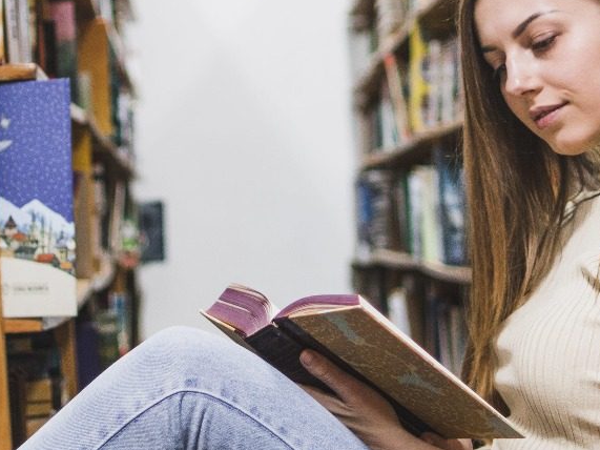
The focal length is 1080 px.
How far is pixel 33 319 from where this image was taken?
154cm

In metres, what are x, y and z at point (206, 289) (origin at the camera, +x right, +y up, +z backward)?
(-0.36, -0.25, -4.16)

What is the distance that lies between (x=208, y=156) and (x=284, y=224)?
39 centimetres

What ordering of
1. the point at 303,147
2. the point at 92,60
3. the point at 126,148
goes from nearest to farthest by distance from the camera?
the point at 92,60 → the point at 126,148 → the point at 303,147

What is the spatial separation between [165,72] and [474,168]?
307cm

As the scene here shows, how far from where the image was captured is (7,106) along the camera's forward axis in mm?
1522

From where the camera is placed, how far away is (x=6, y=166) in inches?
59.9

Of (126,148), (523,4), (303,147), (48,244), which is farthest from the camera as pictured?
(303,147)

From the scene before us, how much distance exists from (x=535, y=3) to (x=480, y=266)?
0.31m

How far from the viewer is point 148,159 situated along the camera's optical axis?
13.7 ft

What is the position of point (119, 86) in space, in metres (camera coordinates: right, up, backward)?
(-0.57, 0.44, -3.44)

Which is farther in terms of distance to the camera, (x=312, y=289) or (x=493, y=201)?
(x=312, y=289)

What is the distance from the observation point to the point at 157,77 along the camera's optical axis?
4210 mm

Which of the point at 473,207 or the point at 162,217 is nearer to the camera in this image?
the point at 473,207

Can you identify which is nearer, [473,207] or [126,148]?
[473,207]

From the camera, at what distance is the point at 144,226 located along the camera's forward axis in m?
4.08

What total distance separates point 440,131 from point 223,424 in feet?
6.67

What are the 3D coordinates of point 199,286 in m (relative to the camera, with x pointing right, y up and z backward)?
(-0.39, -0.24, -4.17)

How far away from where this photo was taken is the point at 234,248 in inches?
165

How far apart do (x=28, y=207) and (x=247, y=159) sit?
2721mm

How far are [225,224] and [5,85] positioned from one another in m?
2.69

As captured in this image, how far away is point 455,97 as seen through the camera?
2.84m

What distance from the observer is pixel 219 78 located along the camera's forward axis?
4.23 metres
